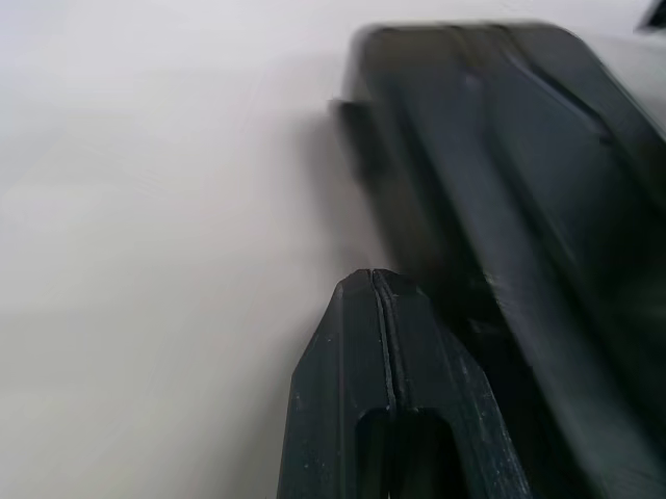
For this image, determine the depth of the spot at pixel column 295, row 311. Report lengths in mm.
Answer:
93
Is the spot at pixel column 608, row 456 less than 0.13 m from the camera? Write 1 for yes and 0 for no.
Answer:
1
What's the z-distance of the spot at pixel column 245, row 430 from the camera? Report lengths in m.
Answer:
0.079
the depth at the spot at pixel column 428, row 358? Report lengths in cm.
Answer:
6.3
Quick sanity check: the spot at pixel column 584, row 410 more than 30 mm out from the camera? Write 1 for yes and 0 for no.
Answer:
1
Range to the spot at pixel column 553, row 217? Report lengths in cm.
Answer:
8.3
